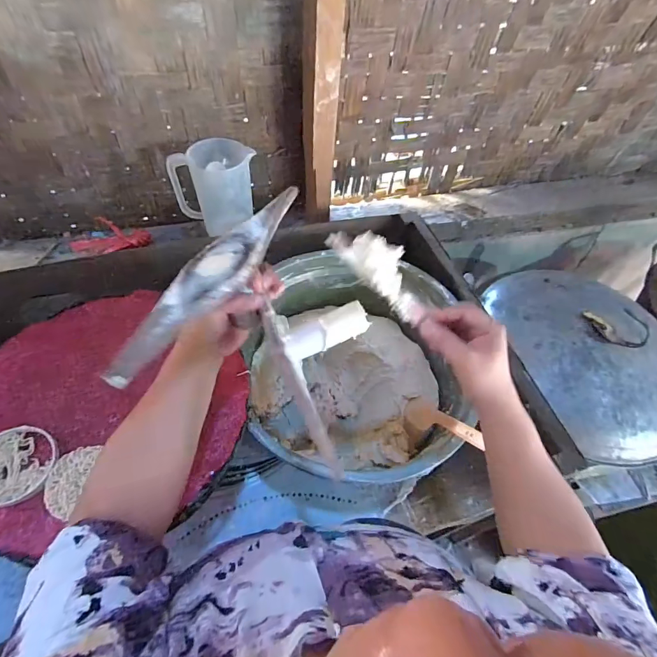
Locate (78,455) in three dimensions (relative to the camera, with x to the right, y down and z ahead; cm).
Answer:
(-29.3, 14.9, 45.2)

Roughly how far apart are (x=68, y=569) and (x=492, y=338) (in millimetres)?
396

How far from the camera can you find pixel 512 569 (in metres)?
0.306

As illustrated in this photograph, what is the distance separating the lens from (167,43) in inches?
23.11

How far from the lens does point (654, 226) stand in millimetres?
1169

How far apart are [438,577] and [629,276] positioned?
1.348 m

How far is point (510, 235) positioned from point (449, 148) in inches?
11.18

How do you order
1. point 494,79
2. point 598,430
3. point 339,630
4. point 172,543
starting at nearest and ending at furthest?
point 339,630 → point 172,543 → point 598,430 → point 494,79

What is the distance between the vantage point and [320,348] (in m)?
0.378

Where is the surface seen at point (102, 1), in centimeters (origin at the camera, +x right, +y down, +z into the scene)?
(-30.5, -44.2, 52.7)

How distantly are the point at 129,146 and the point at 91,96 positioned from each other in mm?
93

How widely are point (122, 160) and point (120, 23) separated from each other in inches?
8.96

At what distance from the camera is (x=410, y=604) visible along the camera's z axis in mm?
276

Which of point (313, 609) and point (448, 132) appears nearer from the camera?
point (313, 609)

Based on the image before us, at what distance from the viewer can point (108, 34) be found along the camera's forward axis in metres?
0.558

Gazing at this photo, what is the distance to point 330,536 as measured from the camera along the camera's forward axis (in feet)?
1.179

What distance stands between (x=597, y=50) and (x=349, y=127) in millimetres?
535

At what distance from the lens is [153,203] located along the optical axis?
81.1 centimetres

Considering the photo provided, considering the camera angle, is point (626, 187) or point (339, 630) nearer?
point (339, 630)

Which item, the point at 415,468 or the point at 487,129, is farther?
the point at 487,129

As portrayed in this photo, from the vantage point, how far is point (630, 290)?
1.267m

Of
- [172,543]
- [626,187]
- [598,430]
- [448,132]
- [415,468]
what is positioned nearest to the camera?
[415,468]

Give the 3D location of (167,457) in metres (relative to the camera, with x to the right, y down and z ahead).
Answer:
(-0.158, 0.128, 0.380)
